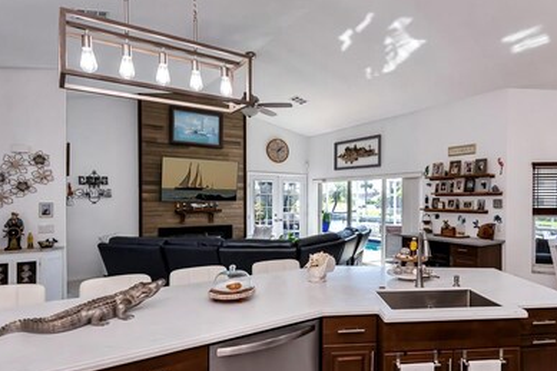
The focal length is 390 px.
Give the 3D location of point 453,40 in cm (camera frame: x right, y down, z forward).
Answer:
(199, -163, 423)

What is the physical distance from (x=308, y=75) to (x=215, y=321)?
5.04 meters

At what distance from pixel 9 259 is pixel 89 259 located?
218cm

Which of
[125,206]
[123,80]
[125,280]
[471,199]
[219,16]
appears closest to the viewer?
[123,80]

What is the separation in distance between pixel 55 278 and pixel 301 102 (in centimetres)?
463

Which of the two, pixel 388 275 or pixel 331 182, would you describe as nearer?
pixel 388 275

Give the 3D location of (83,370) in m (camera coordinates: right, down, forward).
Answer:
(-0.65, 0.63, 1.41)

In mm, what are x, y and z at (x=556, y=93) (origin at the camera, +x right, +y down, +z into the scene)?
(3731, -1232, 4795)

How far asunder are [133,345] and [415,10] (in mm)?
3905

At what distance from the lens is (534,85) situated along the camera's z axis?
4695 mm

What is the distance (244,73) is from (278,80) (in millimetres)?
568

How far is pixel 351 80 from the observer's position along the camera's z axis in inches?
234

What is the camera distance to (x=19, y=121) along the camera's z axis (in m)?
5.43

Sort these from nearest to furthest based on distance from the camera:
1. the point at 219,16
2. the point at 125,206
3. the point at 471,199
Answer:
the point at 219,16
the point at 471,199
the point at 125,206

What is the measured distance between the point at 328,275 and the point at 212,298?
946 millimetres

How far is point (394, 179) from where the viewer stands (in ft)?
23.1

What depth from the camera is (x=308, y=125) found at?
8.54m

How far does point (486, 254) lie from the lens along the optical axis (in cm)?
475

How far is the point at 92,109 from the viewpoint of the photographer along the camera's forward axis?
24.7 ft

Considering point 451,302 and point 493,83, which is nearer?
point 451,302

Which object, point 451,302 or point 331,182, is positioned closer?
point 451,302

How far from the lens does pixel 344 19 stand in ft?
14.6

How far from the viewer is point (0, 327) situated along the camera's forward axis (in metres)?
1.82
